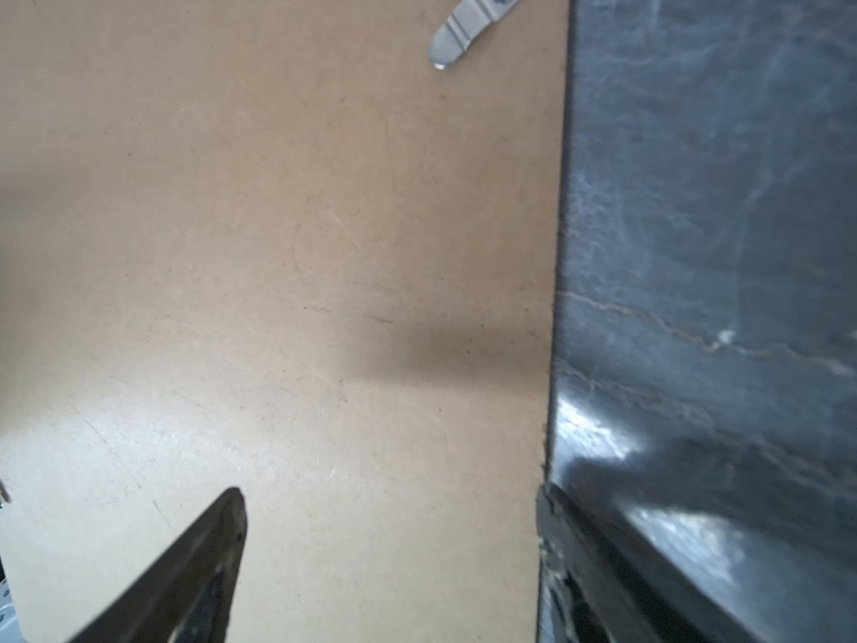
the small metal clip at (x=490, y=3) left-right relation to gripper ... Right
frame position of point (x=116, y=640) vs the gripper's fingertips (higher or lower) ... Lower
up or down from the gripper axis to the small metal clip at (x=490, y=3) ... Up
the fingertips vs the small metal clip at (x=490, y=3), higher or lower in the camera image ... Lower
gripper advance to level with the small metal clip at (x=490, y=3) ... 4 centimeters
